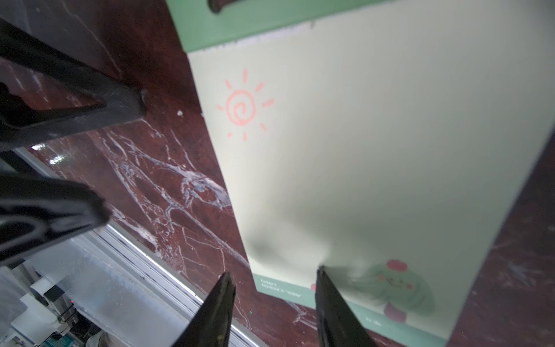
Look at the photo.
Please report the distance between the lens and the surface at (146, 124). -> 110 millimeters
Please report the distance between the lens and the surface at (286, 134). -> 67 millimeters
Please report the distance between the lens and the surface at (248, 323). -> 189 millimeters
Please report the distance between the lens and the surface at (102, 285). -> 320 millimeters
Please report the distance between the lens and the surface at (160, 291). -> 236 millimeters
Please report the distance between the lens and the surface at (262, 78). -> 61 millimeters
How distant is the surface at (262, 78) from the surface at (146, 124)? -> 85 millimeters
